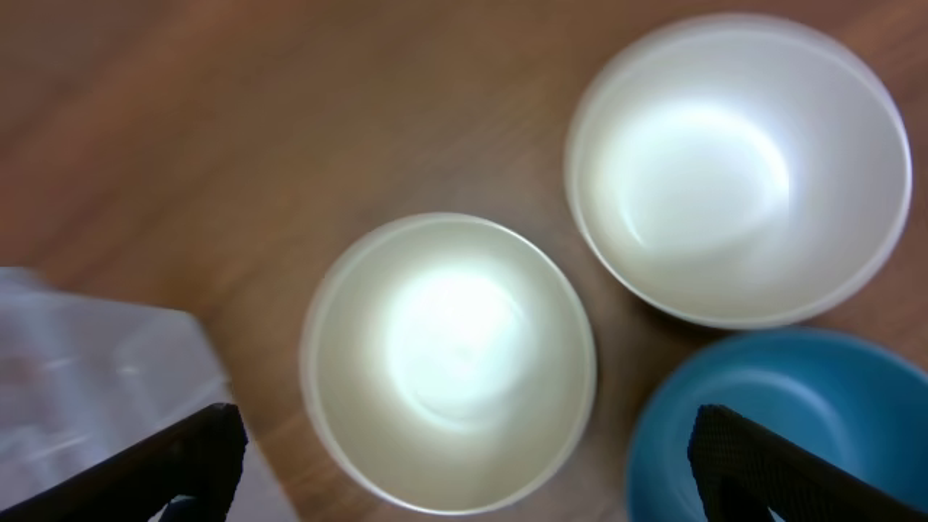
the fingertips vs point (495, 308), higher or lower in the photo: lower
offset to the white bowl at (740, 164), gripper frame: right: 7 inches / up: 0 inches / forward: 9 inches
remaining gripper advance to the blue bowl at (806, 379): 6 inches
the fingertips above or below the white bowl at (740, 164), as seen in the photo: below
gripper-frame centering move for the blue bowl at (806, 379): right: 8 inches / down: 4 inches
